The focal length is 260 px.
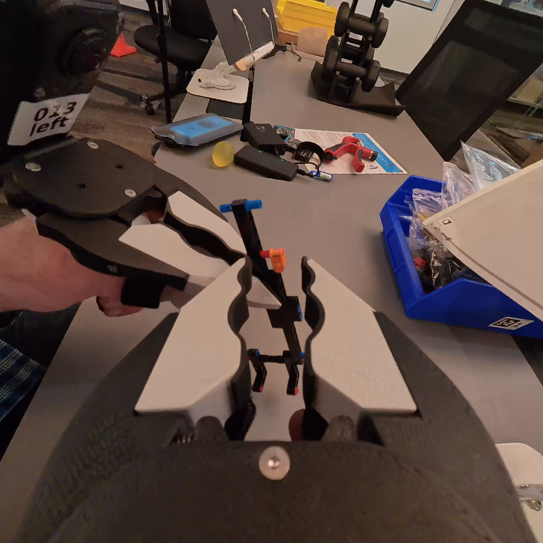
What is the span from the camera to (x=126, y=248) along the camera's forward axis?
13.7 centimetres

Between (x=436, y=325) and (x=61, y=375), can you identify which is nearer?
(x=61, y=375)

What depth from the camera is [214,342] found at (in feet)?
0.26

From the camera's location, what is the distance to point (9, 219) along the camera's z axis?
1.22 m

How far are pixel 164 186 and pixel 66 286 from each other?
8.6 centimetres

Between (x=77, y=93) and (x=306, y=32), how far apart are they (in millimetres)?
1418

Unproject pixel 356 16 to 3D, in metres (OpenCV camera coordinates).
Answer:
(0.279, -0.823, 0.874)

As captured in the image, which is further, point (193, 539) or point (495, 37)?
point (495, 37)

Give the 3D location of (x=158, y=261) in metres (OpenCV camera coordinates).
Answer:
(-0.060, -0.005, 0.141)

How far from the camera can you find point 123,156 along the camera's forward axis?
172mm

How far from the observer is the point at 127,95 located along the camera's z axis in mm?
2224

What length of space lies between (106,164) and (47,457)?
0.765 feet

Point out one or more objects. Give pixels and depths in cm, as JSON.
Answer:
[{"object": "blue pin", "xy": [251, 204], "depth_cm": 14.2}, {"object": "propped instruction sheet", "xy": [518, 243], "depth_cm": 22.1}, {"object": "dumbbell rack", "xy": [355, 44], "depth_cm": 94.8}, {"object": "tablet", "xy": [200, 129], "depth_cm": 58.1}, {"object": "black lego assembly", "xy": [281, 310], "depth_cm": 18.4}, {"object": "yellow ball", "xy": [222, 154], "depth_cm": 53.3}]

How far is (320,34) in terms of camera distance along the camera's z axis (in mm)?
1166

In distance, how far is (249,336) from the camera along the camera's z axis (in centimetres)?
30.0

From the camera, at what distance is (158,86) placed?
243.4 centimetres

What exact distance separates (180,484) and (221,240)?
0.14 meters

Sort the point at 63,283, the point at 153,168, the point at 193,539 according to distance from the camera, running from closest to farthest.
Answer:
1. the point at 193,539
2. the point at 63,283
3. the point at 153,168
